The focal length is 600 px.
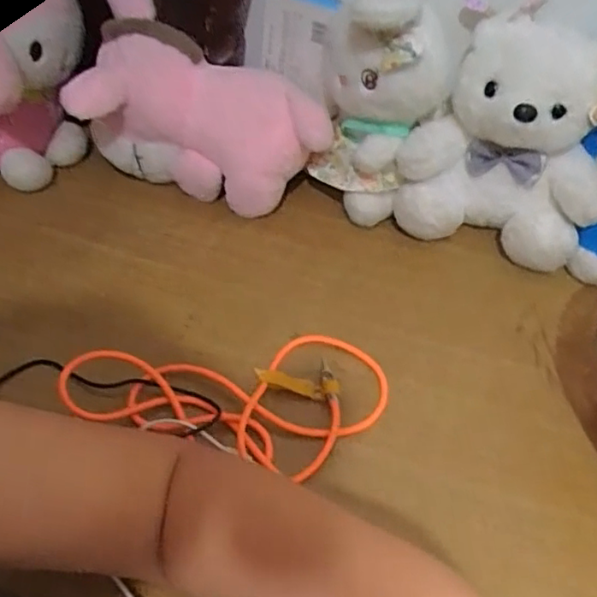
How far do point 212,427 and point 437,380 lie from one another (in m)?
0.187

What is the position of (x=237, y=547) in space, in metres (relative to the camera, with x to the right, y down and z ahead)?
(-0.031, 0.126, 0.307)

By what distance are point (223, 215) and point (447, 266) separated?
23.2 centimetres

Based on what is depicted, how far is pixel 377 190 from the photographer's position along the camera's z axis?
574mm

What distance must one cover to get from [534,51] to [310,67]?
21.8 cm

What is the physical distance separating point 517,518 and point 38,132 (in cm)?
56.7

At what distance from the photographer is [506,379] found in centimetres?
49.8

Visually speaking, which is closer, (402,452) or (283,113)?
(402,452)

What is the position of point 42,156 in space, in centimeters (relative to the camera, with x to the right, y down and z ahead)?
(-26.4, -14.6, 62.5)

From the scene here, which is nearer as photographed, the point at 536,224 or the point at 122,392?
the point at 122,392

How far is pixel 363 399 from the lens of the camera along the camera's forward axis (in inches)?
18.72

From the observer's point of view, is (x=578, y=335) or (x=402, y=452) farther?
(x=578, y=335)

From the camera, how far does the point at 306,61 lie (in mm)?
592

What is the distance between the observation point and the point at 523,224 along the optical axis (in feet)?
1.793

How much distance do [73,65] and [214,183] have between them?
0.179 m

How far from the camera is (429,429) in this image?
18.36 inches

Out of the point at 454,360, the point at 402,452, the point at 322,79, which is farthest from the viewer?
the point at 322,79

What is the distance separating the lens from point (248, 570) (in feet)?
0.981

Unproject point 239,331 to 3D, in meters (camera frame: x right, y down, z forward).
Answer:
(-0.051, 0.029, 0.531)

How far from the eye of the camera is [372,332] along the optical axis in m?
0.530

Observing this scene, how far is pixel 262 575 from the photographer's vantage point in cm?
29.1

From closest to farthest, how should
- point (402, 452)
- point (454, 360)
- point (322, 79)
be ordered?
1. point (402, 452)
2. point (454, 360)
3. point (322, 79)

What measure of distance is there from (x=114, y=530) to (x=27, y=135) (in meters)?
0.439
